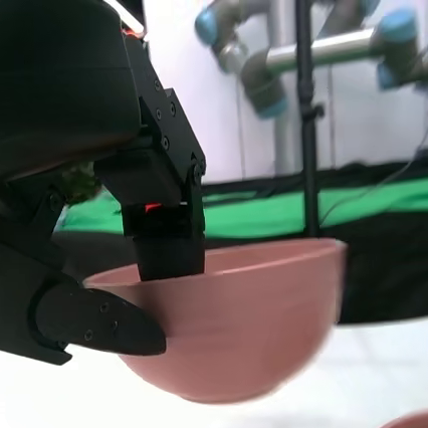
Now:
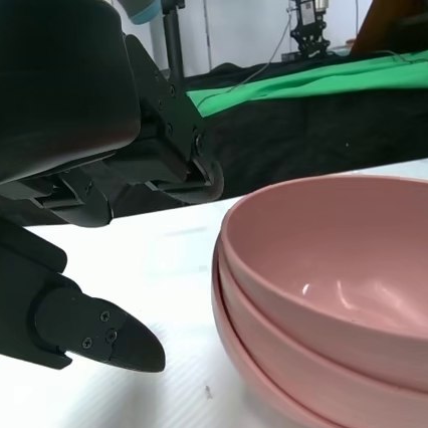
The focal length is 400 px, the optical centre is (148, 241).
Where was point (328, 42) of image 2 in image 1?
out of view
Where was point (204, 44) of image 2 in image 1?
[329, 136]
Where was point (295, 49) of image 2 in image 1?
out of view
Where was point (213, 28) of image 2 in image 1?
[339, 121]
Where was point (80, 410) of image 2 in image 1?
out of view
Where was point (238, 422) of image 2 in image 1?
out of view
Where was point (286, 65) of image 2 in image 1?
out of view
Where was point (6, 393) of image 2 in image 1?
out of view
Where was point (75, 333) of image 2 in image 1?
on the gripper
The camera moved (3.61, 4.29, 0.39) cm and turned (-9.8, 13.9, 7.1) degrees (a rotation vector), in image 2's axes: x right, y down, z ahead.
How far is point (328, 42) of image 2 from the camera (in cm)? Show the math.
In image 1: out of view, so can't triangulate
Estimated depth ≈ 114.4 cm
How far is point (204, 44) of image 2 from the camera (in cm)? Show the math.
In image 1: (329, 136)
Lens distortion: small
With the camera's turn undone = (329, 136) rotated by (9.8, -13.9, -7.1) degrees = (211, 53)
Disparity in y = 53 - 44 = 9 px, too small to triangulate
Estimated depth ≈ 178.7 cm
